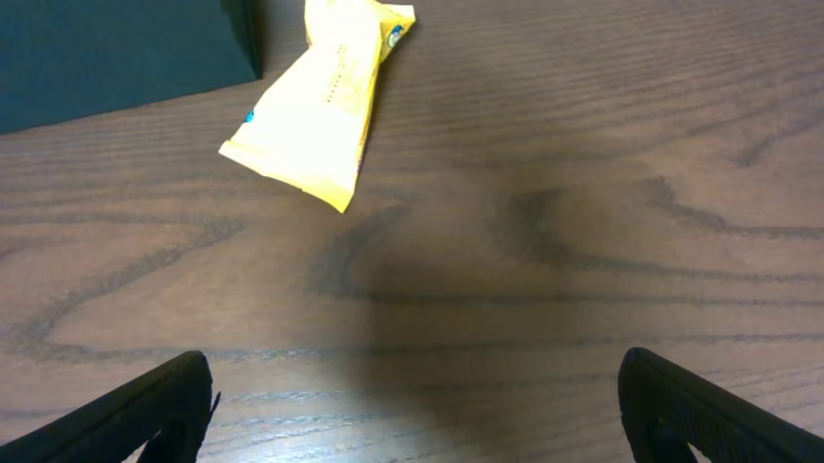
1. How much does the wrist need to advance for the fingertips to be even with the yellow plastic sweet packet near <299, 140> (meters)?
0.131 meters.
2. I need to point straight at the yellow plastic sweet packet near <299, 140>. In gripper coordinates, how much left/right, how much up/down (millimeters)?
Left: 54 millimeters, up: 26 millimeters.
